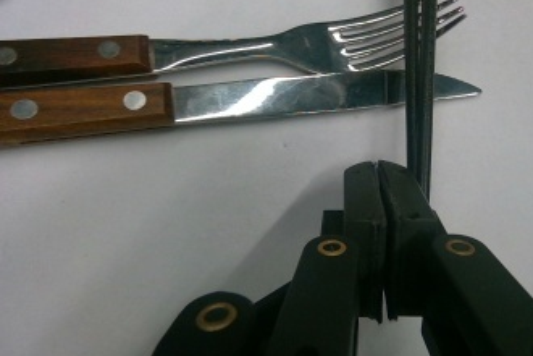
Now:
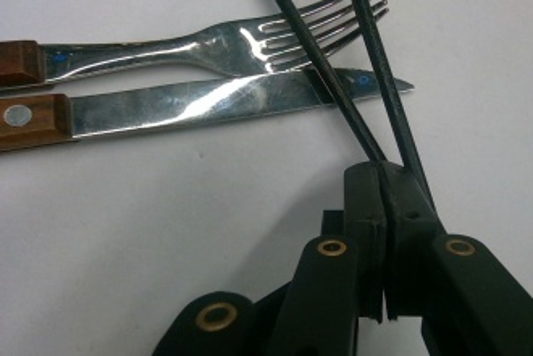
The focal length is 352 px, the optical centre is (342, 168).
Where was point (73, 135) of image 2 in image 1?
[176, 120]
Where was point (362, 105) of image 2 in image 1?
[434, 106]
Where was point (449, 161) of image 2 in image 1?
[515, 163]
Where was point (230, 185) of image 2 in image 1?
[310, 174]
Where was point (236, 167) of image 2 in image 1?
[316, 158]
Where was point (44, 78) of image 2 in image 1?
[152, 69]
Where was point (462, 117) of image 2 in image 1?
[527, 121]
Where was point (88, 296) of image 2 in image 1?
[184, 268]
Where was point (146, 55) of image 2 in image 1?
[239, 51]
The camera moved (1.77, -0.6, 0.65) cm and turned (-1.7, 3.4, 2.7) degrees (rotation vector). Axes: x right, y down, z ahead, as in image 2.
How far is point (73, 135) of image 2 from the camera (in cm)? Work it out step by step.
Same point in image 1: (176, 120)
Lens distortion: small
With the camera's turn undone = (176, 120) rotated by (1.7, -3.4, -2.7) degrees = (146, 116)
Disparity in x = 146 − 73 = 73 px
Pixels from centre = 146 − 342 = -196 px
Depth = (focal length × move right − pixels from centre × move ahead) ÷ disparity = (352 × 1.77 − (-196) × 0.65) ÷ 73 = (623.04 − (-127.4)) ÷ 73 = 750.44 ÷ 73 = 10.3 cm
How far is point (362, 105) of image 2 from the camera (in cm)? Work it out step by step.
Same point in image 1: (434, 106)
Lens distortion: small
With the camera's turn undone = (434, 106) rotated by (1.7, -3.4, -2.7) degrees = (409, 92)
Disparity in x = 409 − 362 = 47 px
Pixels from centre = 409 − 342 = 67 px
Depth = (focal length × move right − pixels from centre × move ahead) ÷ disparity = (352 × 1.77 − 67 × 0.65) ÷ 47 = (623.04 − 43.55) ÷ 47 = 579.49 ÷ 47 = 12.3 cm
